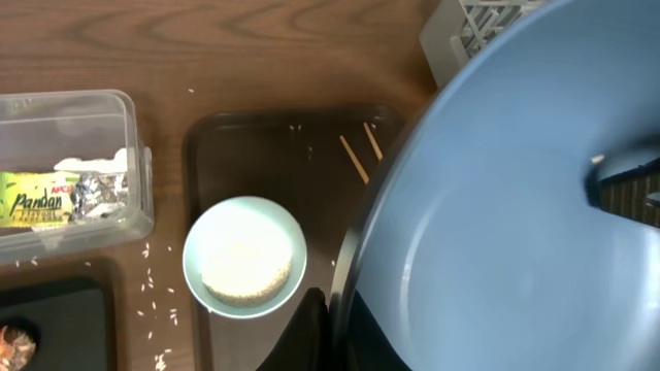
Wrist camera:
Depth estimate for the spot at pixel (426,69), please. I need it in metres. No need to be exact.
0.54
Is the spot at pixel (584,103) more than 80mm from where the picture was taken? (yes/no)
yes
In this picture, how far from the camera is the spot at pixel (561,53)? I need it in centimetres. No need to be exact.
10
